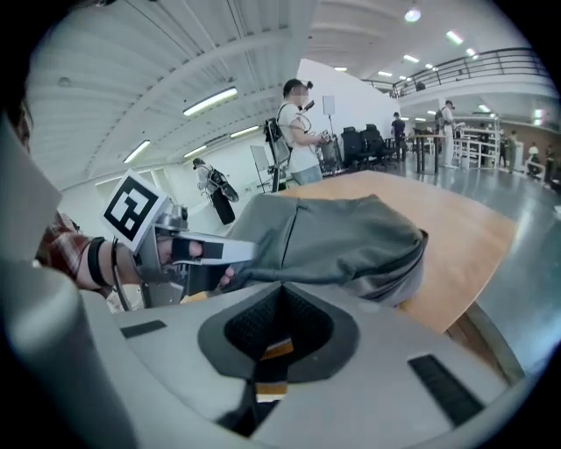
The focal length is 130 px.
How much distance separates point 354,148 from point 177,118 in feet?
15.32

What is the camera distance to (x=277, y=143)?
111.0 cm

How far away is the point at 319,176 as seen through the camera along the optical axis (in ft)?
4.04

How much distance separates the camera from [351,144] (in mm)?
2828

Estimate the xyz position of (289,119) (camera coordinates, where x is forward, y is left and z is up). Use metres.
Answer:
(0.968, -0.056, 0.853)

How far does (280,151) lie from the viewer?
44.61 inches

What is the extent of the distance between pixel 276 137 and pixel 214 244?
1.24 m

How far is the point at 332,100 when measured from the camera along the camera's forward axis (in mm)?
2096

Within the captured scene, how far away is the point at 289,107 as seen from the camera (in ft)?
3.11

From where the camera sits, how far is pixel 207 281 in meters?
0.16

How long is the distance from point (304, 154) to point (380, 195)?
0.83 m

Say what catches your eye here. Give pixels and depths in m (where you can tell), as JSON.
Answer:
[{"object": "person", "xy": [302, 132], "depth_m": 1.019}, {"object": "bag", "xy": [333, 238]}]

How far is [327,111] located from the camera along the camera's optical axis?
2.26m

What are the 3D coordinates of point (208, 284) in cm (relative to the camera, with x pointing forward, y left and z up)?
(15.7, 10.3, -8.9)
